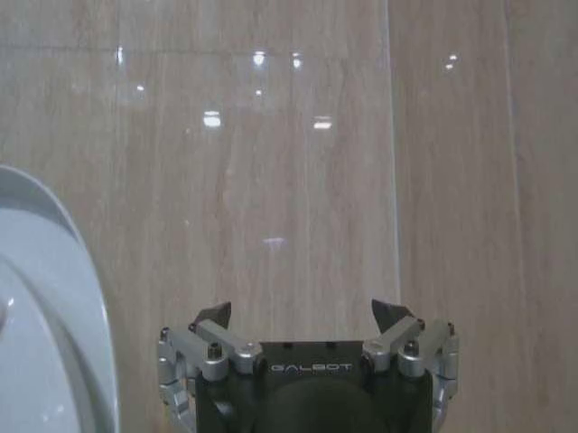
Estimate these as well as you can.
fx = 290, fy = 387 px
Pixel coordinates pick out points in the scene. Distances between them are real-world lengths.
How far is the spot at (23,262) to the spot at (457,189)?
Best guess: 43 centimeters.
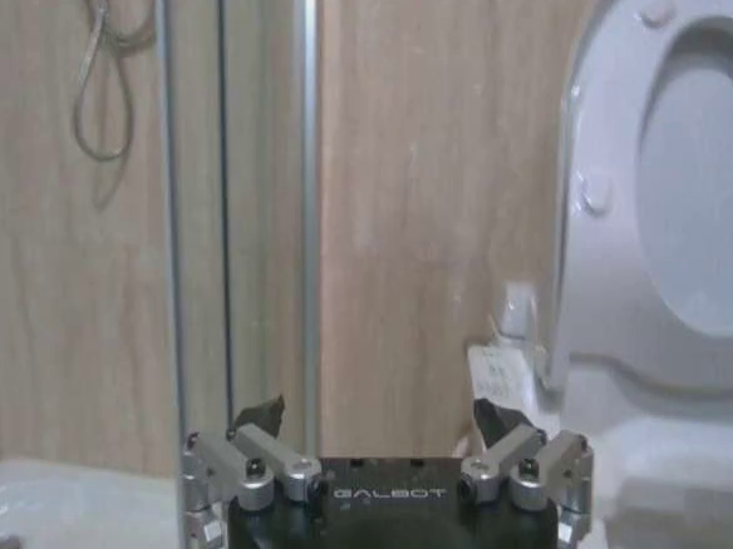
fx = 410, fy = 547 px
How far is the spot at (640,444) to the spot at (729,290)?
Best guess: 20 centimeters.
